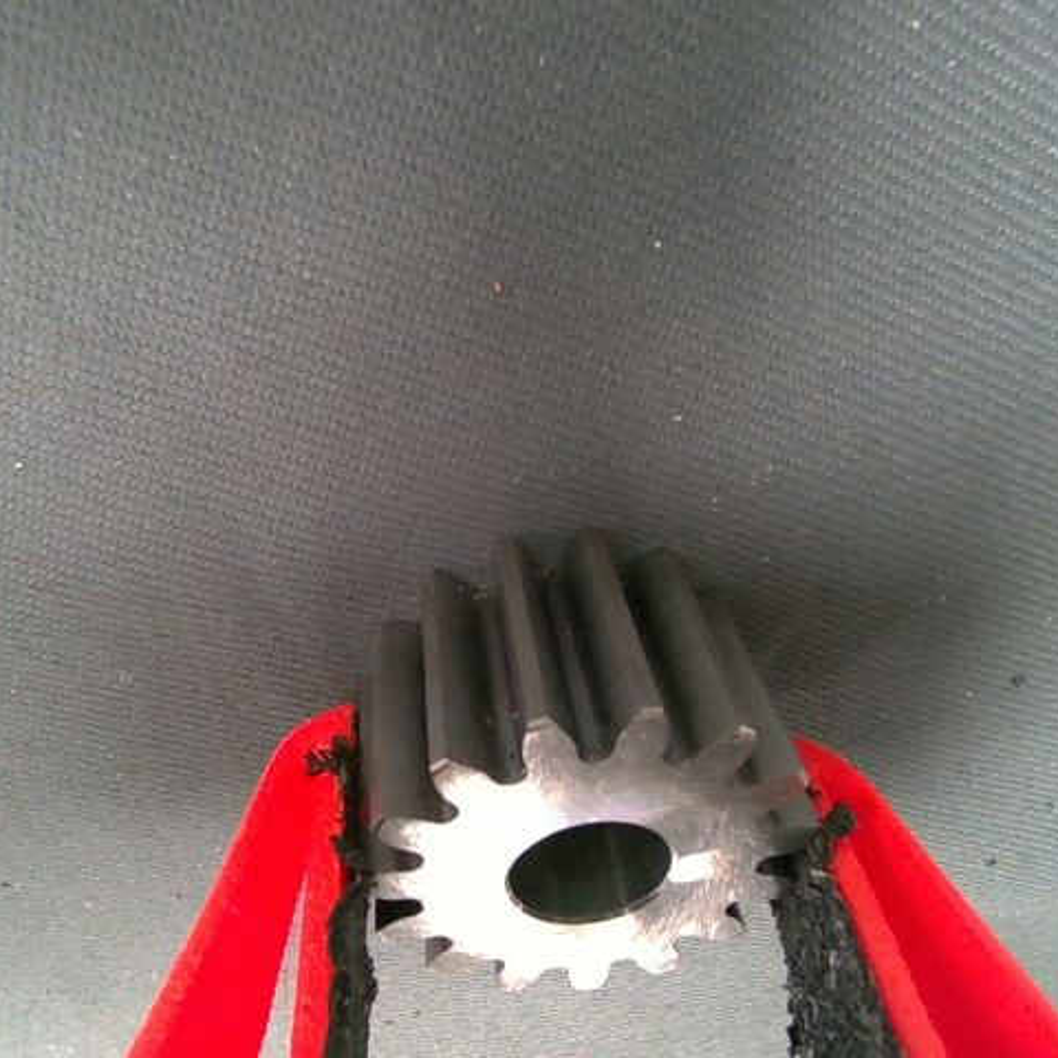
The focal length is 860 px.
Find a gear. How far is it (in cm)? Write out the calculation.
Pixel: (585, 770)
Edges: (365, 784), (786, 737)
Size in the image = √((786 - 365)² + (784 - 737)²) = 424 px
Real size ≈ 3.8 cm
Depth = focal length × real size / size in the image = 860 × 3.8 / 424 = 7.7 cm
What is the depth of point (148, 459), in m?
0.08
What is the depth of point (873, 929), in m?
0.07
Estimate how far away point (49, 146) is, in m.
0.06
